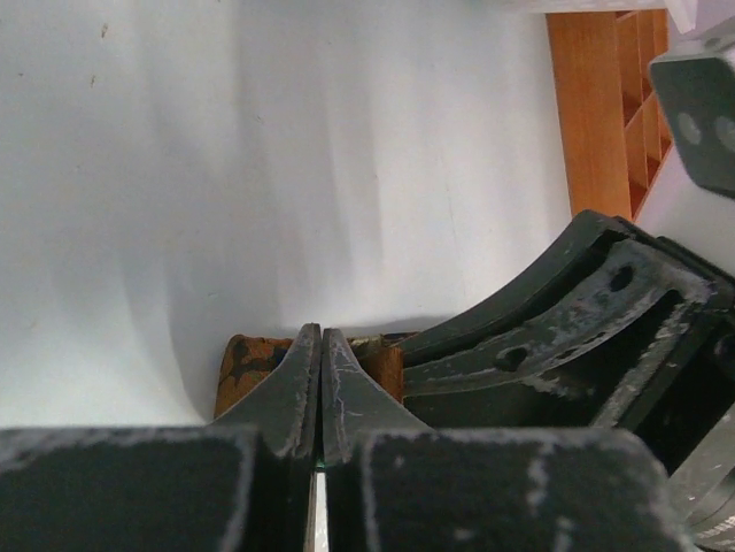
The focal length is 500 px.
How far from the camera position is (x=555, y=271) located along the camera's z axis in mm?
155

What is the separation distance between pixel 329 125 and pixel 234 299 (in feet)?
0.28

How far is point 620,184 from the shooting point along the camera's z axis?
444 millimetres

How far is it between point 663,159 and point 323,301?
54.4cm

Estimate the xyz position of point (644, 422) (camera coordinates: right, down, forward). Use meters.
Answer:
(0.066, 0.035, 0.123)

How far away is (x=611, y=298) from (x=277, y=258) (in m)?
0.11

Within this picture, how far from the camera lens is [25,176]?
11.6cm

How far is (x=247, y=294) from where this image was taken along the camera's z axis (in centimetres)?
17.4

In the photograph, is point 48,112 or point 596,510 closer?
point 596,510

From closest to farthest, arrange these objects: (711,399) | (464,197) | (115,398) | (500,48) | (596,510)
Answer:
(596,510) < (711,399) < (115,398) < (464,197) < (500,48)

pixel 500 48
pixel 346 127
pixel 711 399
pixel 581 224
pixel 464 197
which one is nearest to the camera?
pixel 711 399

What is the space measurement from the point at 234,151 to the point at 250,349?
68 millimetres

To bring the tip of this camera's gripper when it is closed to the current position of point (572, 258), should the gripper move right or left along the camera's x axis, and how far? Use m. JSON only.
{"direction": "right", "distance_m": 0.076}

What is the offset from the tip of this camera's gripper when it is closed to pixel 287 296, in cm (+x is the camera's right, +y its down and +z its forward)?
(-1.7, -1.0, 4.1)

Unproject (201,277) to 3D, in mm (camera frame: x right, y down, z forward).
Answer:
(-55, 1, 159)

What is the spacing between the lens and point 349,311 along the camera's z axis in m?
0.22

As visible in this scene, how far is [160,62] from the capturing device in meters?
0.14

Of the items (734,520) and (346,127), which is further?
(346,127)

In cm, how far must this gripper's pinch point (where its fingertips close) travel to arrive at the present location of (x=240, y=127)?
7.9

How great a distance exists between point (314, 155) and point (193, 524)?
0.18 metres

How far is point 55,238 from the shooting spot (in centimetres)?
12.2

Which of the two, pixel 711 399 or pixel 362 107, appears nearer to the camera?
pixel 711 399

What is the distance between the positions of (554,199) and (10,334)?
41.9 cm

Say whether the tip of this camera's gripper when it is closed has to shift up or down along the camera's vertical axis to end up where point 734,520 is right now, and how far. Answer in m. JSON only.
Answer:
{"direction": "down", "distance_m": 0.045}

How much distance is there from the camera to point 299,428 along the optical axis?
0.07m

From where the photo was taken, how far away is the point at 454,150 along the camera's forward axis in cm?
29.5

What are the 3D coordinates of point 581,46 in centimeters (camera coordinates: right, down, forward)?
(17.1, -18.5, 41.0)
